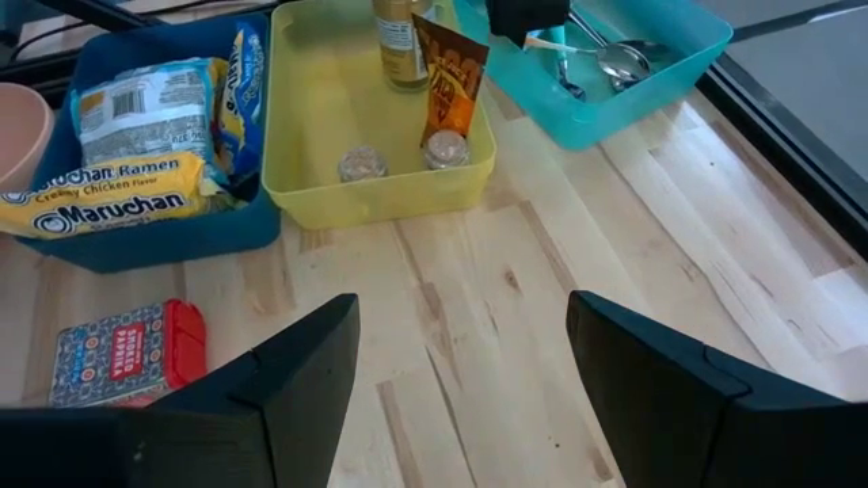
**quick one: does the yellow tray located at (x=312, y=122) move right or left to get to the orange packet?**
right

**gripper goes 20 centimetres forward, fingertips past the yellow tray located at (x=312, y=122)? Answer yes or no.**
No.

